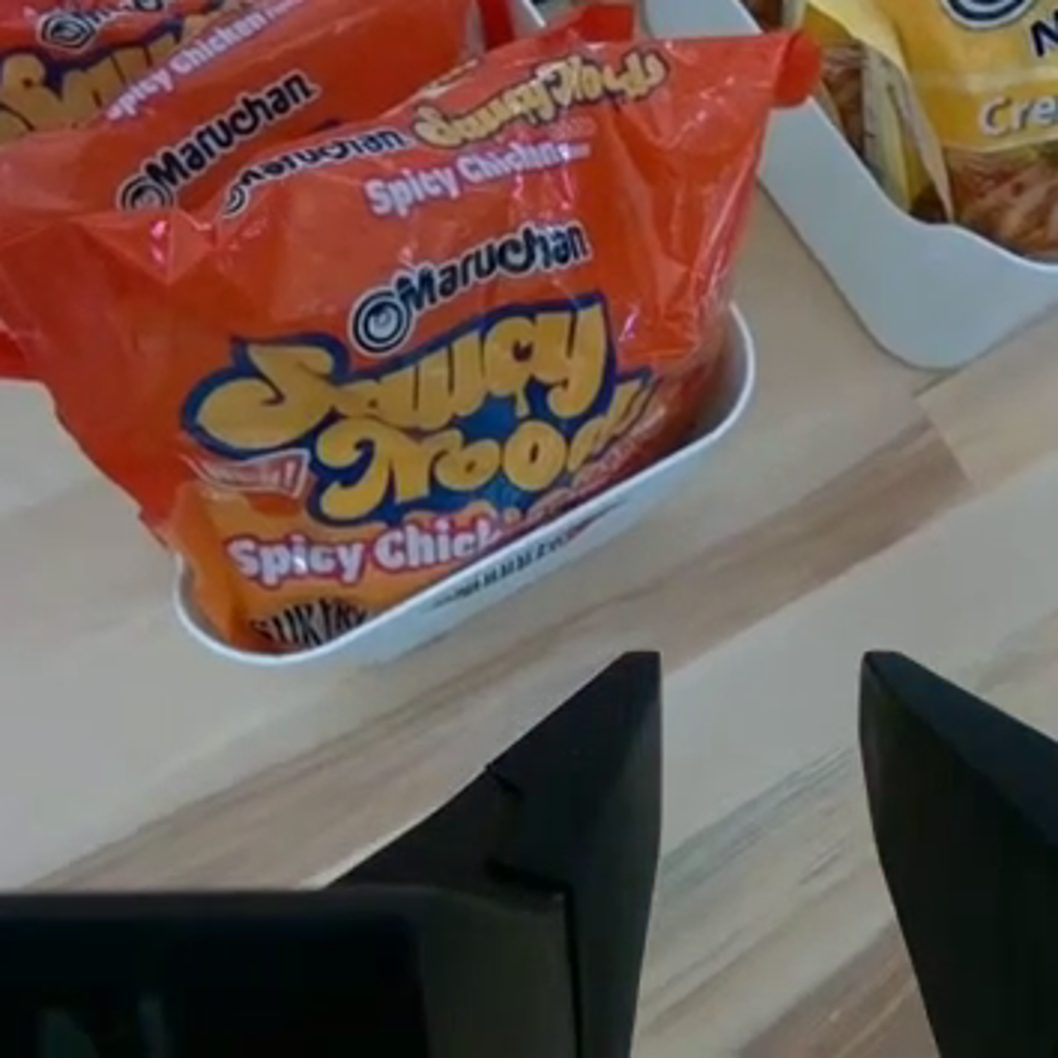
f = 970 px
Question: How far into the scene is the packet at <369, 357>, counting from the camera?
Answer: Depth: 16 centimeters.

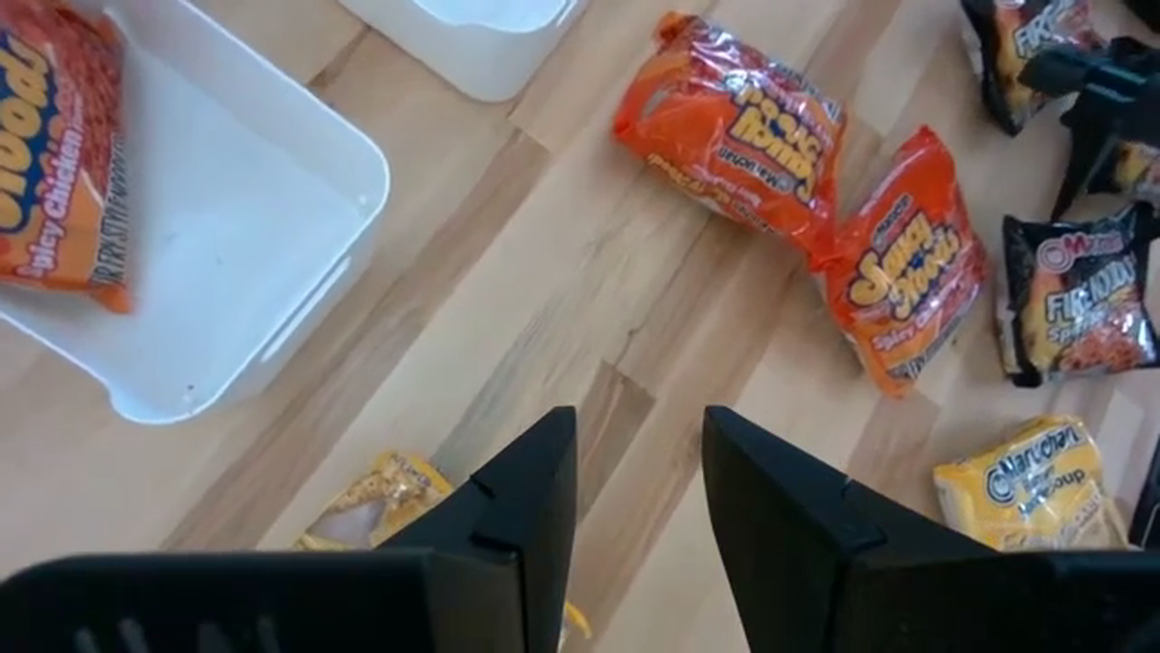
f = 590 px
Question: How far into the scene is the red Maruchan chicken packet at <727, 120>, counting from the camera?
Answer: Depth: 33 centimeters.

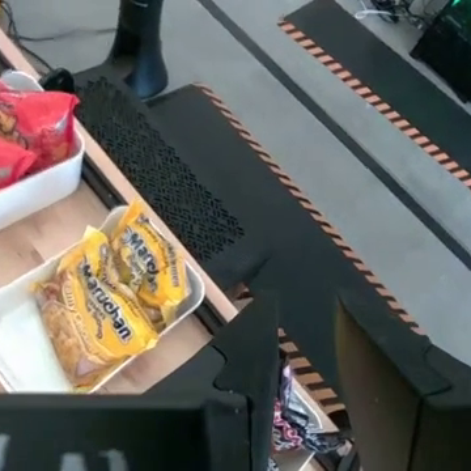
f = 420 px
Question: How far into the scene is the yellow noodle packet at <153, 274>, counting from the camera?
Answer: Depth: 43 centimeters.

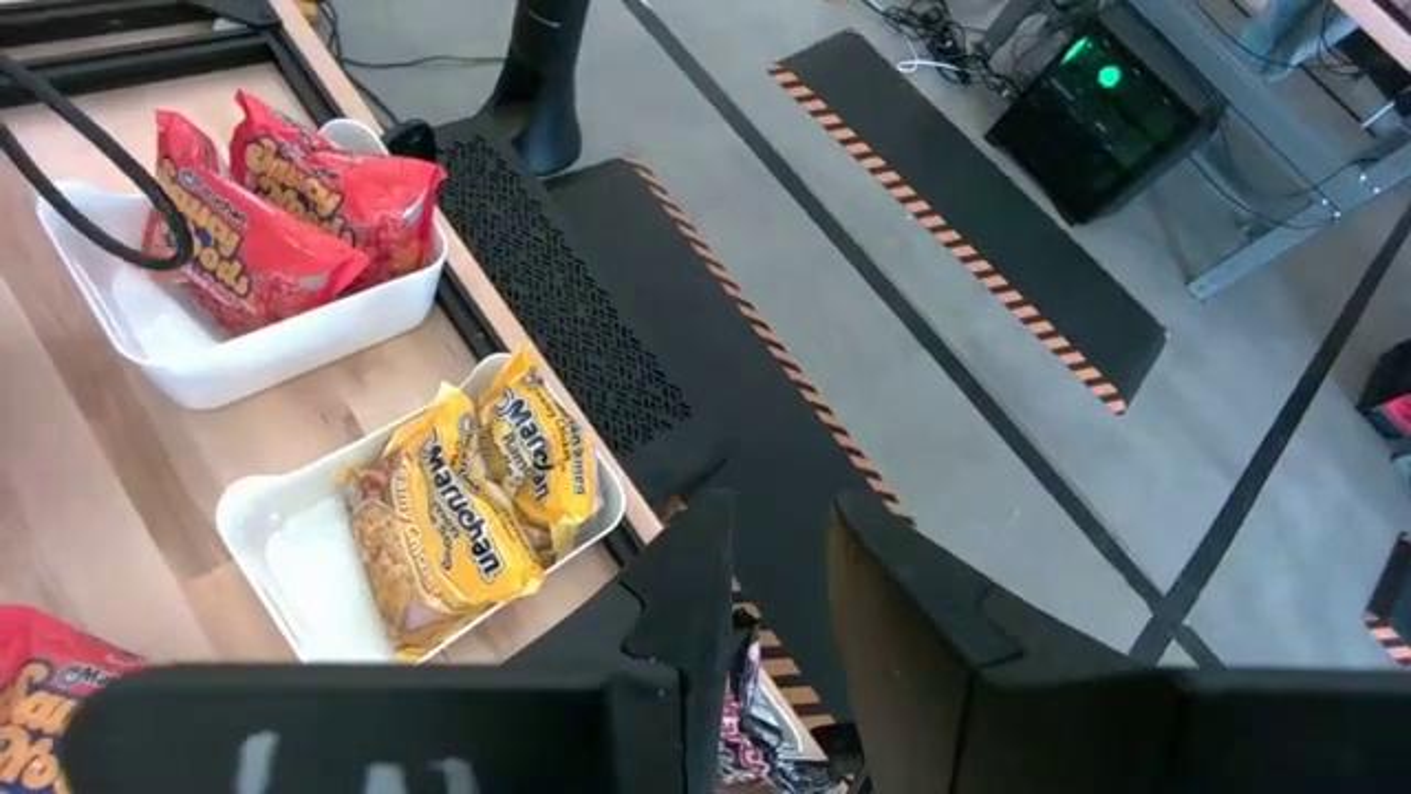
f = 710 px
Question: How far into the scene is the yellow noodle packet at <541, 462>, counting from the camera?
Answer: Depth: 44 centimeters.

